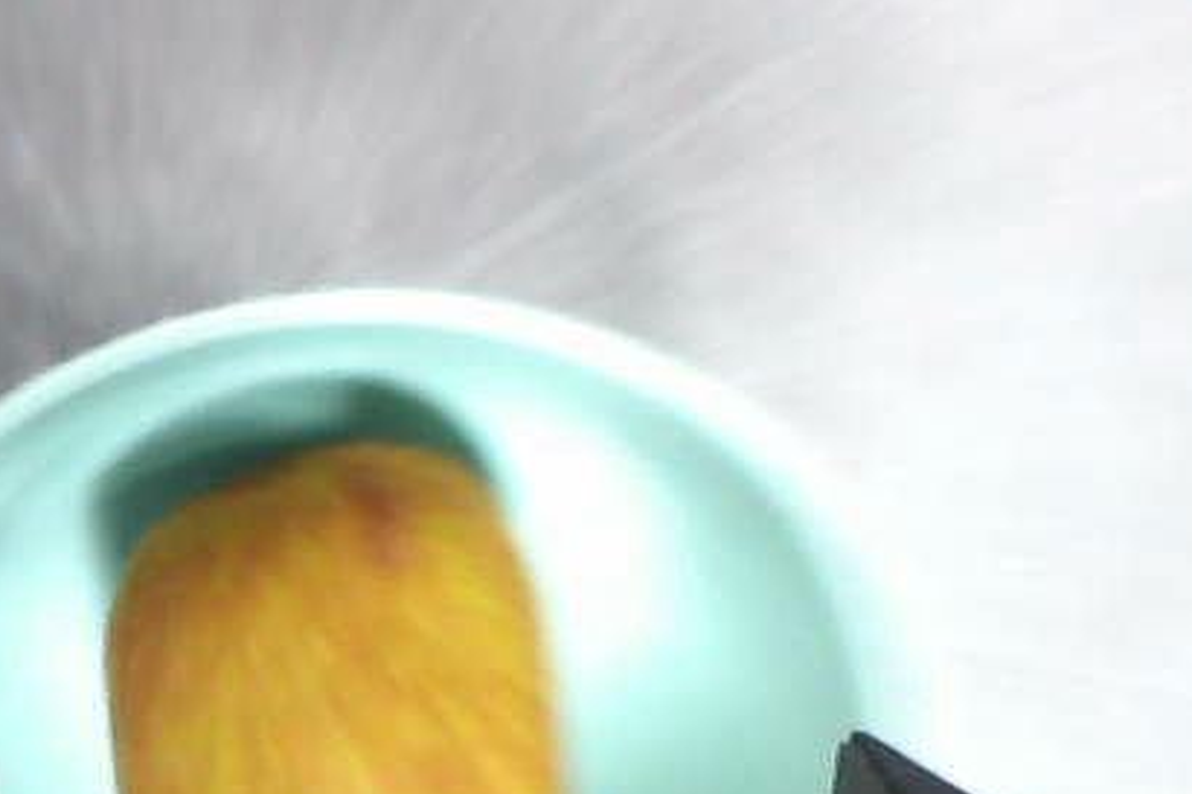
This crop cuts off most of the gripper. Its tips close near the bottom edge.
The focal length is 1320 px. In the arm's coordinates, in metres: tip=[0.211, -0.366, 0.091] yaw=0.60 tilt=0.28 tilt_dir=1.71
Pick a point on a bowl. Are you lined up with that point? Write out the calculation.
Bowl: pixel (722, 632)
Where the gripper would land: (403, 712)
Gap right in the picture ≈ 0.053 m
Gap up in the picture ≈ -0.004 m
Picture right, in the arm's axes = (cos(yaw), sin(yaw)) = (cos(0.60), sin(0.60)) = (0.825, 0.565)
Picture up, in the arm's axes = (-sin(yaw), cos(yaw)) = (-0.565, 0.825)
Move = gap right × picture right + gap up × picture up = 0.053 × (0.825, 0.565) + (-0.004) × (-0.565, 0.825) = (0.046, 0.027) m
Goal = tip + move = (0.211, -0.366) + (0.046, 0.027) = (0.257, -0.339) m
Distance to move = √(0.046² + 0.027²) = 0.053 m
Lined up (within 0.02 m)? 0.053 ≥ 0.02, so no
